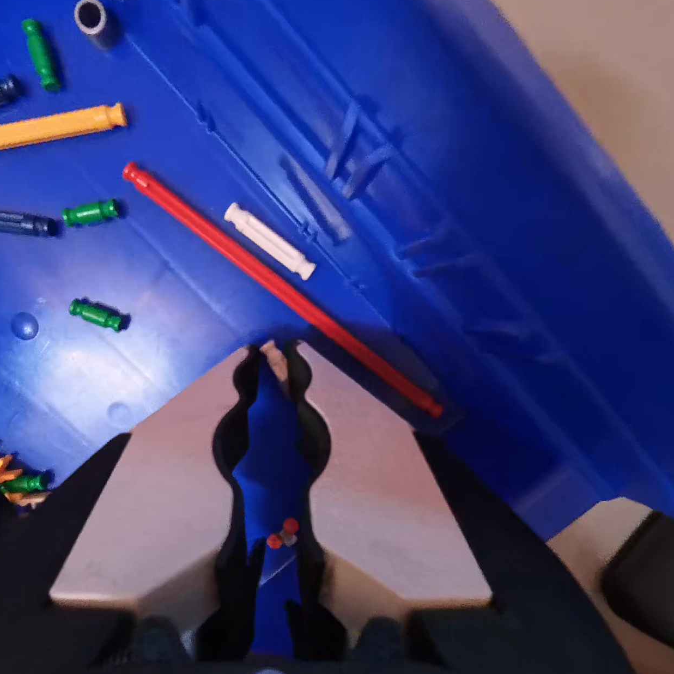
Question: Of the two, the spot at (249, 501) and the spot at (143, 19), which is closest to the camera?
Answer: the spot at (143, 19)

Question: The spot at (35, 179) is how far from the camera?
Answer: 13.7 cm

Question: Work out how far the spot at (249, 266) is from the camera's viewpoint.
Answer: 14.3 cm

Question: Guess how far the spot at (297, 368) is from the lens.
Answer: 12.0 cm

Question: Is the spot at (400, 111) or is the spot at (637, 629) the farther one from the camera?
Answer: the spot at (637, 629)

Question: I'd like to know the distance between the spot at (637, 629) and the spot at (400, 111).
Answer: 21.6 cm

